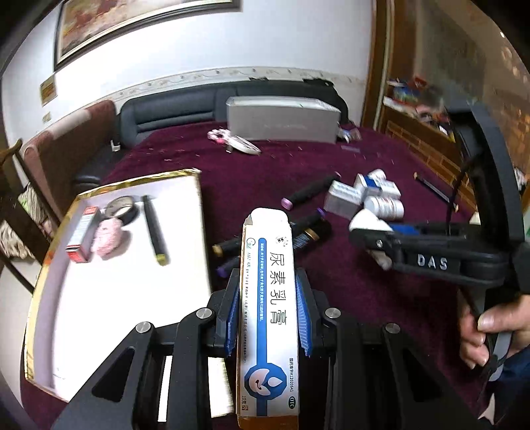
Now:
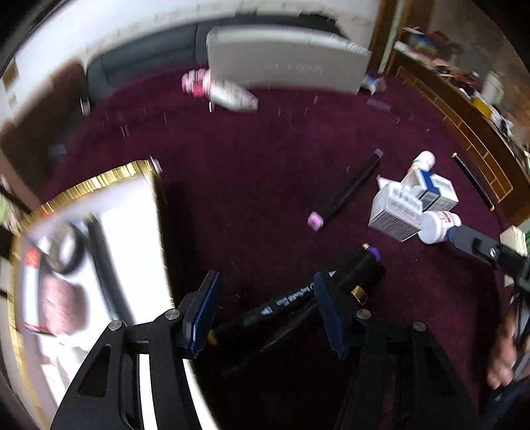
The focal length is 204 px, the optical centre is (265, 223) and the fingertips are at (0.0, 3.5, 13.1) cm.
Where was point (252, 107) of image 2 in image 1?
[256, 151]
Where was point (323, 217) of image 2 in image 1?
[291, 201]
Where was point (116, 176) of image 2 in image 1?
[170, 174]
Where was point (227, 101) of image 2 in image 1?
[240, 147]
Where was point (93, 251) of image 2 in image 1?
[145, 212]
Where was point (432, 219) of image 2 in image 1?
[371, 201]
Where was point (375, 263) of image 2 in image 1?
[322, 217]
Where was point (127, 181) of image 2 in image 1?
[178, 177]
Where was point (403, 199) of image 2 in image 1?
[345, 189]
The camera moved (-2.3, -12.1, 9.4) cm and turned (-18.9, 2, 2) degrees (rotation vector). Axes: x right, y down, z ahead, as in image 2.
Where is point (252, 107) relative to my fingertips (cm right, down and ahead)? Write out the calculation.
Same point in image 1: (256, 151)
Lens distortion: too large to triangulate
Depth by eye: about 25.5 cm
Right of the camera: about -1.9 cm
Down from the camera: about -16.7 cm
Offset = (right, down, depth) - fingertips = (-1.9, -16.7, 25.5) - (0.0, 3.5, 13.1) = (-1.9, -20.2, 12.4) cm
Is that point where the fingertips would close? no
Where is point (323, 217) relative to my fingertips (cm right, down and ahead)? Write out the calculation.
Same point in image 1: (291, 201)
Lens distortion: small
Without the rotation = (291, 201) rotated by (18.9, -2, -2) degrees = (284, 127)
Disparity in y = 127 - 217 = -90 px
Pixels from centre = 127 - 223 = -96 px
Depth = (focal length * move down - pixels from centre * move ahead) / disparity = (204 * (-12.1) - (-96) * 9.4) / (-90) = (-2468.4 - (-902.4)) / (-90) = -1566 / (-90) = 17.4 cm
Right of the camera: about 5.1 cm
Down from the camera: about -0.6 cm
Offset = (right, down, depth) - fingertips = (5.1, -0.6, 17.4) - (0.0, 3.5, 13.1) = (5.1, -4.1, 4.3) cm
Is that point where the fingertips would close? no
